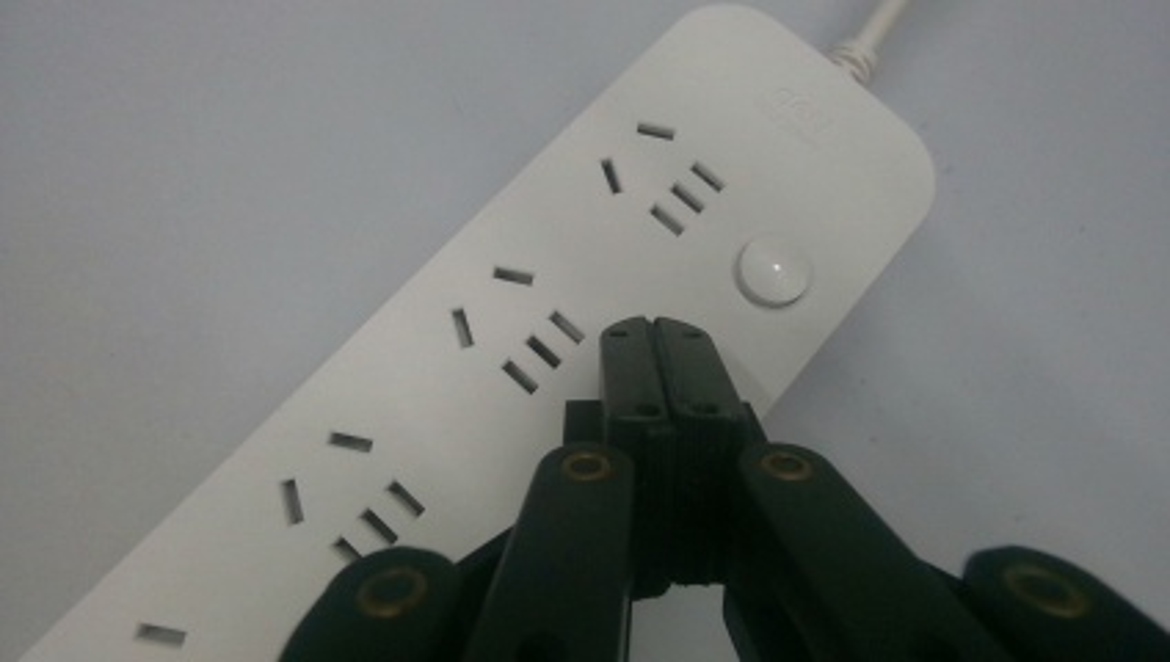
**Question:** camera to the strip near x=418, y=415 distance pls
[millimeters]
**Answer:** Seen from the camera, the strip near x=418, y=415 lies at a depth of 108 millimeters.

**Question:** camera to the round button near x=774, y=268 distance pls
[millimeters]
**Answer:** Seen from the camera, the round button near x=774, y=268 lies at a depth of 116 millimeters.

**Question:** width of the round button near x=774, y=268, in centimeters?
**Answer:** The width across the round button near x=774, y=268 works out to 1.5 centimeters.

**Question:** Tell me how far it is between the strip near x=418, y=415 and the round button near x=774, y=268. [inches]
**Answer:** A string stretched from the strip near x=418, y=415 to the round button near x=774, y=268 would measure 2.9 inches.

